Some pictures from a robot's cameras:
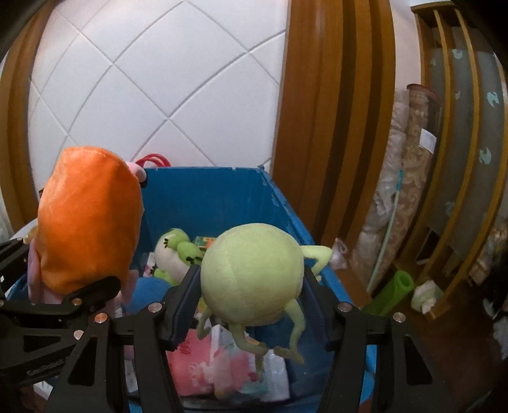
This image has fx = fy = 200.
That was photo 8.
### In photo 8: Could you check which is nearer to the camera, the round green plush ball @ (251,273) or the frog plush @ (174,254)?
The round green plush ball

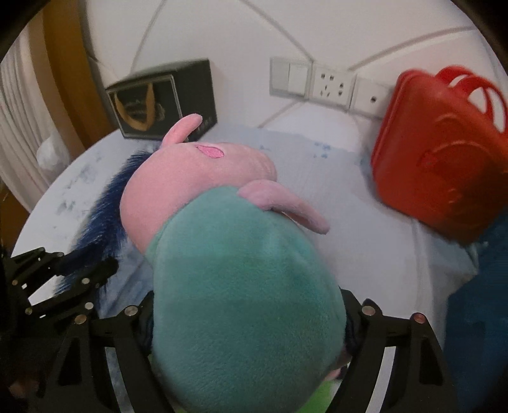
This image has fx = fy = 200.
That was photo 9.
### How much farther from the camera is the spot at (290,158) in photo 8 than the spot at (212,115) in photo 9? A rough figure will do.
27cm

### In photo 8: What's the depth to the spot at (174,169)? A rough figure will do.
52cm

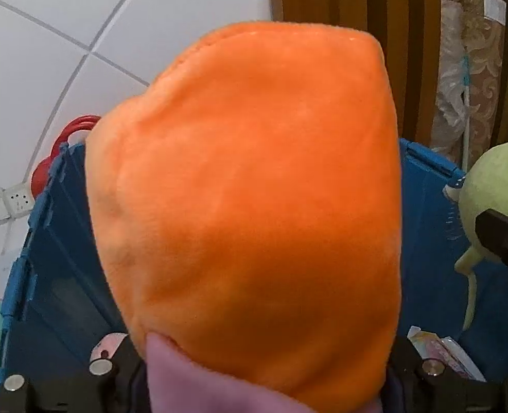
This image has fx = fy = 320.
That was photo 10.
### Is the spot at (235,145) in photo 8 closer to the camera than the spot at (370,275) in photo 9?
Nope

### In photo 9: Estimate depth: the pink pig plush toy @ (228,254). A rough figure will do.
8cm

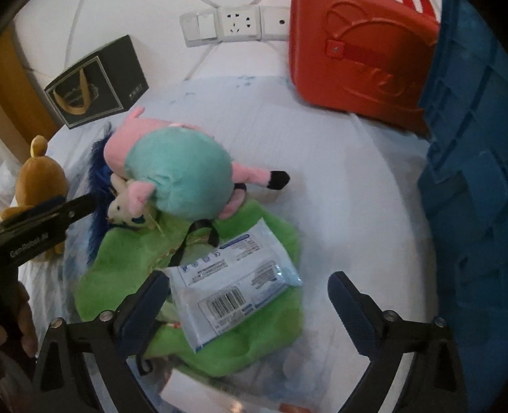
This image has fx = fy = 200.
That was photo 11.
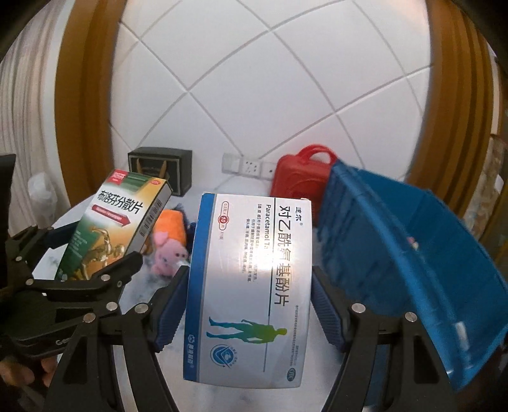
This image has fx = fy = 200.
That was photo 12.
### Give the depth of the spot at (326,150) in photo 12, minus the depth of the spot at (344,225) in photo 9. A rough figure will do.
34cm

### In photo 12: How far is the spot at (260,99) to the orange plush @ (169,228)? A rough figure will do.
55cm

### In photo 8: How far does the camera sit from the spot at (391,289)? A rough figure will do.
82cm

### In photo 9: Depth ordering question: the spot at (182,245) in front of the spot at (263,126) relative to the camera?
Yep

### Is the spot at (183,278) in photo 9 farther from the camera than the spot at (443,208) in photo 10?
Nope

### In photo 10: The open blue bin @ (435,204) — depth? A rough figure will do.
28cm

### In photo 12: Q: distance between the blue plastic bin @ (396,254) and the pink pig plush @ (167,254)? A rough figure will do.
42cm

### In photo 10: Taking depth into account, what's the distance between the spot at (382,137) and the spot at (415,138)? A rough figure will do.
92cm

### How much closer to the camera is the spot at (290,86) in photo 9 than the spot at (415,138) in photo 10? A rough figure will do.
52cm

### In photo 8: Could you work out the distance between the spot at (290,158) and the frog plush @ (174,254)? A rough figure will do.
51cm

